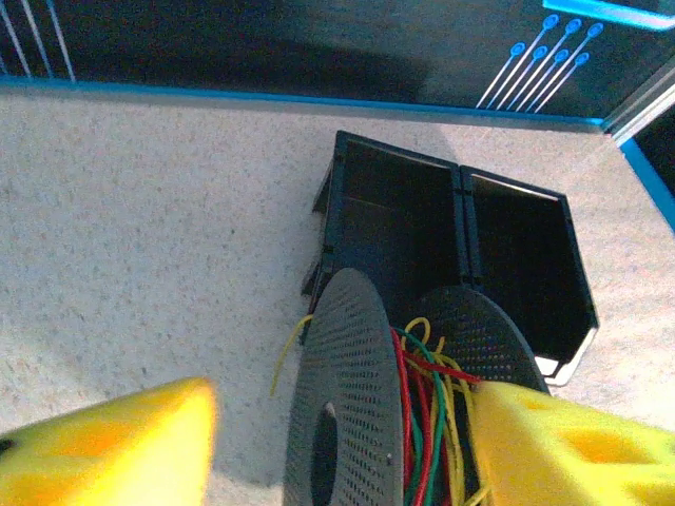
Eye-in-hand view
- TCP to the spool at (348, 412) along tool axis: 6.5 cm.
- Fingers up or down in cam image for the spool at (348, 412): Down.
